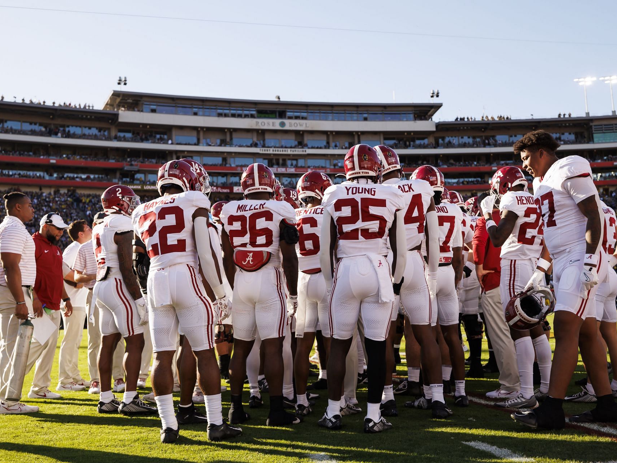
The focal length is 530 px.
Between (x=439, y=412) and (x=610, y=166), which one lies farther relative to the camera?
(x=610, y=166)

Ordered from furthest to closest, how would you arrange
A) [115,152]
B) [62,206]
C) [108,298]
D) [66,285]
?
[115,152] > [62,206] > [66,285] > [108,298]

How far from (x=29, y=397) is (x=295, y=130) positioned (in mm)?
50744

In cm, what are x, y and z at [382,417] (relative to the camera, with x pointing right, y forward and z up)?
(65, 466, -162)

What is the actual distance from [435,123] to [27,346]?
182ft

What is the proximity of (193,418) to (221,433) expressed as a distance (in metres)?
0.96

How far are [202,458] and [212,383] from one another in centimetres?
69

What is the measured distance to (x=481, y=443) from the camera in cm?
409

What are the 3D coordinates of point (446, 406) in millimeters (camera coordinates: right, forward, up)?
(1348, 5228, -1710)

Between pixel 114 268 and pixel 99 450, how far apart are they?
216 cm

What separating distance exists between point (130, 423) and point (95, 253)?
2.02 m

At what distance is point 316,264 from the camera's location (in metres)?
5.81

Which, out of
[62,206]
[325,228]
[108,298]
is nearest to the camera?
[325,228]

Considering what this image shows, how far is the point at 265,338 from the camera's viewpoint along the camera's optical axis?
5.08m

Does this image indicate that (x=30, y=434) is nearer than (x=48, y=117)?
Yes

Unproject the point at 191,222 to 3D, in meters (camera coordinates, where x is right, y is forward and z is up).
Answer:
(-1.03, 4.70, 0.08)

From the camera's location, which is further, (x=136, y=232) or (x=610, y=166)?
(x=610, y=166)

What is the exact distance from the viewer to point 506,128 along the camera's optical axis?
5762 cm

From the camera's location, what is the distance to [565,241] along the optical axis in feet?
15.3

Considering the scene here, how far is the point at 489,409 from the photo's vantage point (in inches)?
211

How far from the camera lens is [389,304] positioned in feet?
15.4

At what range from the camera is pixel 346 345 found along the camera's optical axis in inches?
189

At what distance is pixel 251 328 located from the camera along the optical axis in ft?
16.9
